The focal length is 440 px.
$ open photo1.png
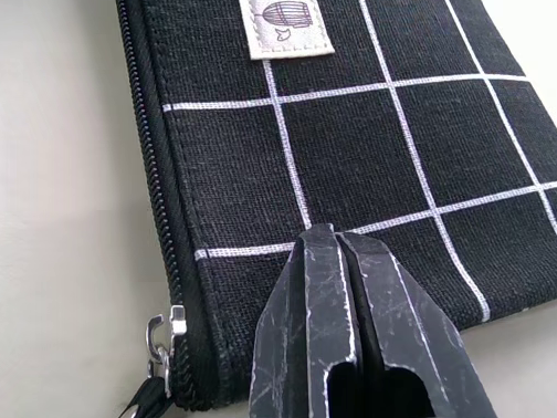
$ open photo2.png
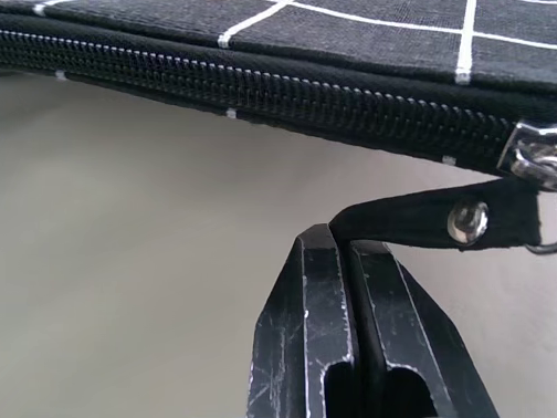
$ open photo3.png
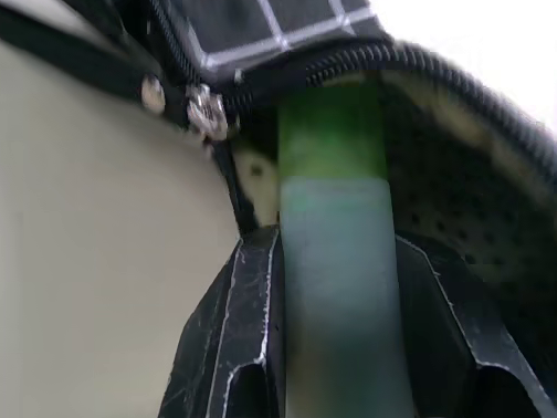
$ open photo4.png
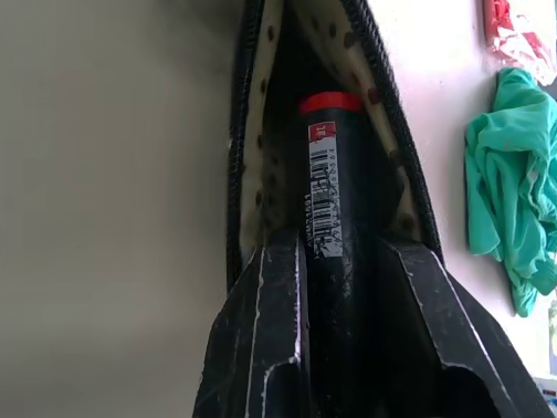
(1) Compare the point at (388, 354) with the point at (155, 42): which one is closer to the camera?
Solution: point at (388, 354)
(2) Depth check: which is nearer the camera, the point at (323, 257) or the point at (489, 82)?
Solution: point at (323, 257)
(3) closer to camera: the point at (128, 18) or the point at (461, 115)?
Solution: point at (128, 18)
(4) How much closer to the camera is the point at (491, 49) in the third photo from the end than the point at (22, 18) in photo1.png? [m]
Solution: 0.053
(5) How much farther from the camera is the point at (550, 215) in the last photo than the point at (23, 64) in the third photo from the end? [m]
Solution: 0.237
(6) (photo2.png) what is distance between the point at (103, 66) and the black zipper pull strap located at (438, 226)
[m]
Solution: 0.071
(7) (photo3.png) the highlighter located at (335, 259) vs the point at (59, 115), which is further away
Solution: point at (59, 115)
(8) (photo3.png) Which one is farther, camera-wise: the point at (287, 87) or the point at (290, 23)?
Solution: point at (290, 23)
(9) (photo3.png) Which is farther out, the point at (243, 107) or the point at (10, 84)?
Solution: point at (10, 84)
